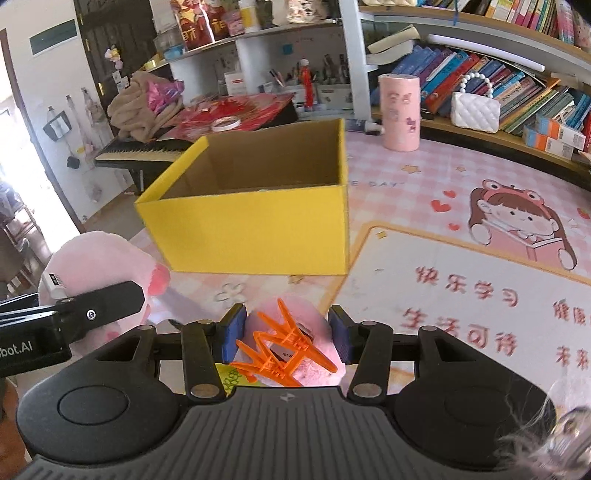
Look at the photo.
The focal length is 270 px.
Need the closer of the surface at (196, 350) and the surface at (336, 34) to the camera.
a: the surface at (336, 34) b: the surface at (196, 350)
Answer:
b
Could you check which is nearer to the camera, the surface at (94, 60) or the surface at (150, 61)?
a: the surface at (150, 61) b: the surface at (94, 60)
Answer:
a
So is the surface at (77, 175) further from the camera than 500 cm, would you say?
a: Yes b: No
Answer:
b
